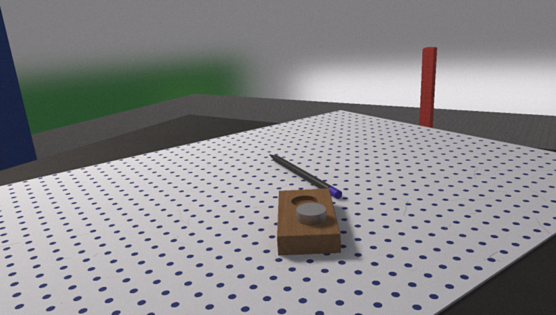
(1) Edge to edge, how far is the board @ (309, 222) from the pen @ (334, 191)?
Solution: approximately 0.4in
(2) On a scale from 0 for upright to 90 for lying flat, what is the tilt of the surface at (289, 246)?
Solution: approximately 0 deg
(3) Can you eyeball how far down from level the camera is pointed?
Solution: approximately 18 deg
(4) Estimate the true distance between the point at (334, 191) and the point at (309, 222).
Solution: approximately 3.1in
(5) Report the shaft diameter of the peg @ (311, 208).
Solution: approximately 0.8in
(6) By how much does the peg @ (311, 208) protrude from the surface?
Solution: approximately 0.3in
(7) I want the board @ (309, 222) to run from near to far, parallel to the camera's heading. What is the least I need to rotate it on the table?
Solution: approximately 2 deg
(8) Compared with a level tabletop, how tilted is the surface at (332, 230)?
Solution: approximately 0 deg
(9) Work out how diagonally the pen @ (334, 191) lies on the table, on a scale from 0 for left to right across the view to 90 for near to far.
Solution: approximately 64 deg
